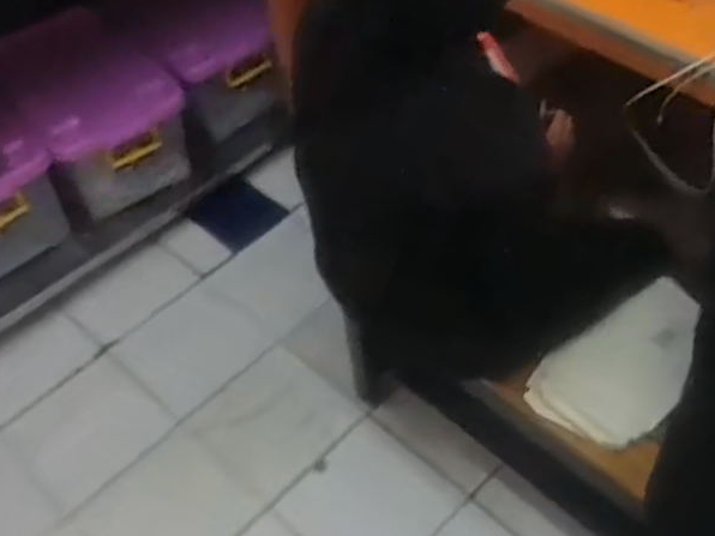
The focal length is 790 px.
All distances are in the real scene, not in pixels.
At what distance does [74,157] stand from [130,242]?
0.257 metres

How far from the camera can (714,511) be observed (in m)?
1.434

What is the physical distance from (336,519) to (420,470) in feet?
0.678

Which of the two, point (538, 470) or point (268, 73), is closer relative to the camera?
point (538, 470)

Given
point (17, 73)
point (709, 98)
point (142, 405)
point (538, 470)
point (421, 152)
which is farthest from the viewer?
point (142, 405)

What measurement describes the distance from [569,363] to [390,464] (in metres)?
0.551

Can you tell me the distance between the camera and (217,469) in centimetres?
164.9

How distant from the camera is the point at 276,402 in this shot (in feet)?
6.201

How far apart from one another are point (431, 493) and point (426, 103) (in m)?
0.836

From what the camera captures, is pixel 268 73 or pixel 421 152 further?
pixel 268 73

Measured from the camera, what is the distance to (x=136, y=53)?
1.960 m

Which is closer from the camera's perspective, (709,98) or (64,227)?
(709,98)

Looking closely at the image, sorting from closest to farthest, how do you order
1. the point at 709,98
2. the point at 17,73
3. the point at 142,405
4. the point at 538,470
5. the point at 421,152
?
the point at 709,98, the point at 421,152, the point at 538,470, the point at 17,73, the point at 142,405

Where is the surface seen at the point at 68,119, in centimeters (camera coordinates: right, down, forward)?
(-67.9, -34.9, 191.2)

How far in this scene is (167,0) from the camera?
1.931 metres

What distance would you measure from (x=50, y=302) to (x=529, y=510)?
124.9 centimetres

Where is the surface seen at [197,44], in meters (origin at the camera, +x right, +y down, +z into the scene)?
(-0.400, -0.559, 2.031)

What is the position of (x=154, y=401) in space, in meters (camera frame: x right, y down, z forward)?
(-0.520, 0.343, 2.032)

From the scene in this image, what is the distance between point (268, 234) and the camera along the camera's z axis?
7.194 ft

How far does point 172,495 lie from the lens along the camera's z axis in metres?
1.646

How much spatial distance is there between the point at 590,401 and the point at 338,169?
556mm

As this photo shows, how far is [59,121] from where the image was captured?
6.209 feet

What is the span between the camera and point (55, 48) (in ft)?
6.070
